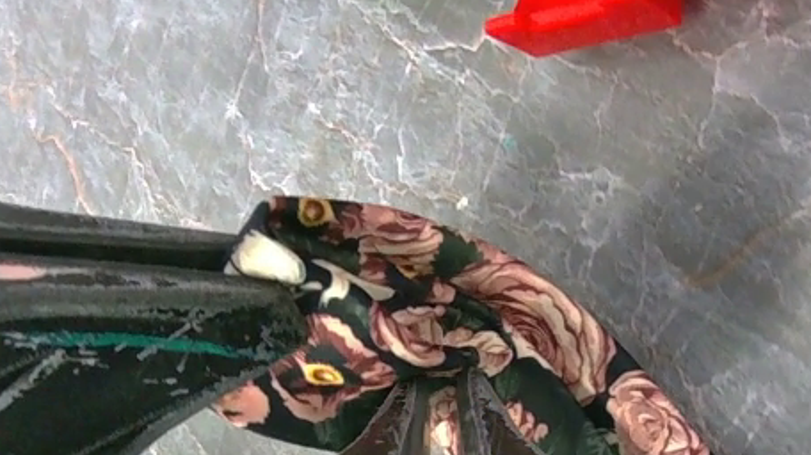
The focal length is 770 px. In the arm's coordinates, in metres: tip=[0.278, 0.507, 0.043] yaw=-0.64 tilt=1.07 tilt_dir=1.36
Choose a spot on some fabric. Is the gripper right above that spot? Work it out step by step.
Fabric: pixel (424, 306)
Where the gripper would land: (441, 391)
Offset right in the image ≈ 0.005 m (as if seen from straight overhead; perspective puts the point's pixel left of the landing spot)
Offset up in the image ≈ 0.016 m
Image right, in the arm's axes = (cos(yaw), sin(yaw)) = (cos(-0.64), sin(-0.64)) = (0.802, -0.597)
Image up, in the arm's axes = (-sin(yaw), cos(yaw)) = (0.597, 0.802)
Move = offset right × image right + offset up × image up = 0.005 × (0.802, -0.597) + 0.016 × (0.597, 0.802) = (0.014, 0.010) m
Goal = tip + move = (0.278, 0.507) + (0.014, 0.010) = (0.292, 0.517) m
Length of the move = √(0.014² + 0.010²) = 0.017 m
Lined up (within 0.02 m)? 0.017 < 0.02, so yes
